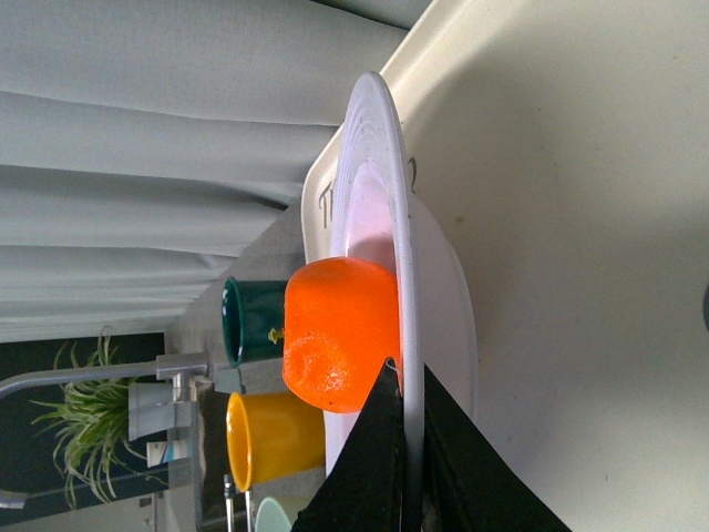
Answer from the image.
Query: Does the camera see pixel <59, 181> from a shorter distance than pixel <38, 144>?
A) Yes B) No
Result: B
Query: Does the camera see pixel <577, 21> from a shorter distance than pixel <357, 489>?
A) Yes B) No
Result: B
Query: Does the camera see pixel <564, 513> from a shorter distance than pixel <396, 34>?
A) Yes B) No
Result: A
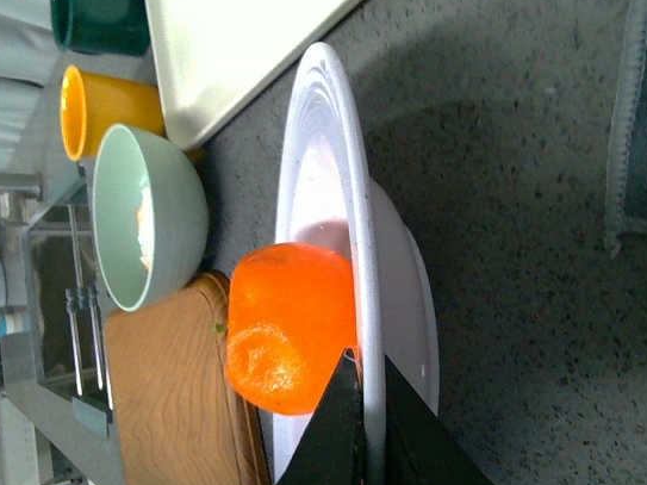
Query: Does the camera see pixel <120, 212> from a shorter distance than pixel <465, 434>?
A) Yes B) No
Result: B
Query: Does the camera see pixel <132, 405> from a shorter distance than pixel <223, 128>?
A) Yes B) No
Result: B
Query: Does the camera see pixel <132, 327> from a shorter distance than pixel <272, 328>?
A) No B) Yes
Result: A
